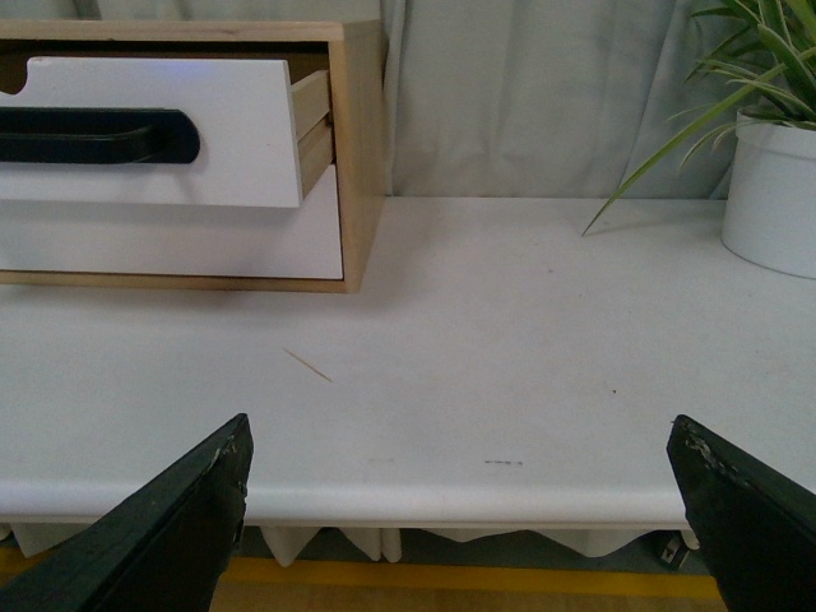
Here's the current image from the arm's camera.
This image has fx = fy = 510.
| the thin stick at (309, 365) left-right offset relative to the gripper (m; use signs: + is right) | -0.078 |
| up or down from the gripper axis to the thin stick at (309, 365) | down |
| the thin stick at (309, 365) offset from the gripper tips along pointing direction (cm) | 21.3 |
